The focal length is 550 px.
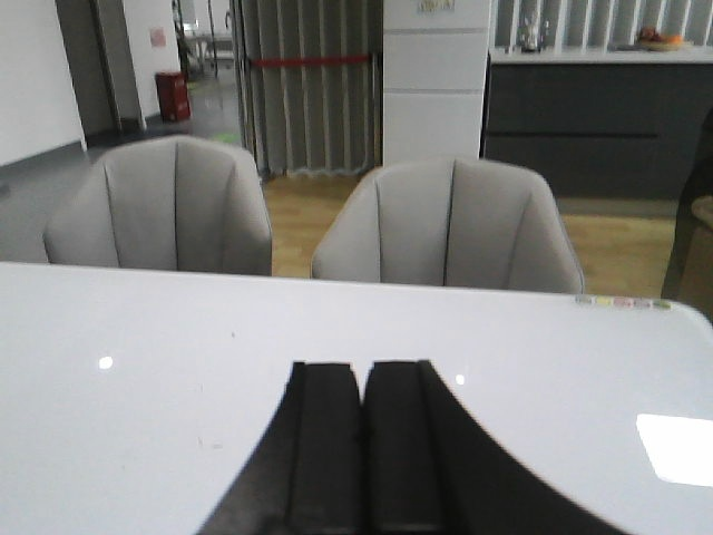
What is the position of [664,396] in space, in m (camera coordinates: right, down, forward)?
(0.366, 0.166, 0.650)

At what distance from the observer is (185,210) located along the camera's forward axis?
4.055 feet

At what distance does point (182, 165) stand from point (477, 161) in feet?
2.123

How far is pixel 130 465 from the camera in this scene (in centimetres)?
56.5

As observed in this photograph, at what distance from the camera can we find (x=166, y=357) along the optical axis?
28.91 inches

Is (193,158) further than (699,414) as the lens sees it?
Yes

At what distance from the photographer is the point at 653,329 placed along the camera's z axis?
2.556 ft

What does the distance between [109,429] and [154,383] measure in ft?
0.273

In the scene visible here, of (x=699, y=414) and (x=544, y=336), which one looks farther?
(x=544, y=336)

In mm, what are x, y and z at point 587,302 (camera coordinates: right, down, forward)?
(361, 74, 848)

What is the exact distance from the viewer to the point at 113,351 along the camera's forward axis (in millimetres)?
750

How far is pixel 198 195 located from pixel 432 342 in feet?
2.266

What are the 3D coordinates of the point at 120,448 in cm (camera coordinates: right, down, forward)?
(-24.6, 20.6, 58.7)

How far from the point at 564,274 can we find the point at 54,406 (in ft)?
2.451

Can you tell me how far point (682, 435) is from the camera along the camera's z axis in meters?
0.593

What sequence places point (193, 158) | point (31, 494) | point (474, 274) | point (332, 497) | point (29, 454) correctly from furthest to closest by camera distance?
point (193, 158) → point (474, 274) → point (29, 454) → point (31, 494) → point (332, 497)

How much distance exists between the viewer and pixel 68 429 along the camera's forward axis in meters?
0.613

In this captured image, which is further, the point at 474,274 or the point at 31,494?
the point at 474,274

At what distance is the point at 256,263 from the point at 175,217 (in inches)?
10.39

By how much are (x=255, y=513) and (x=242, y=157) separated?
119.2 centimetres

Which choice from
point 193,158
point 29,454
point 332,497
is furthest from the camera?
point 193,158

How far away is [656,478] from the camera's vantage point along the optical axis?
539 millimetres

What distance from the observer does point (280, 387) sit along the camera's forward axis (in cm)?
67.4
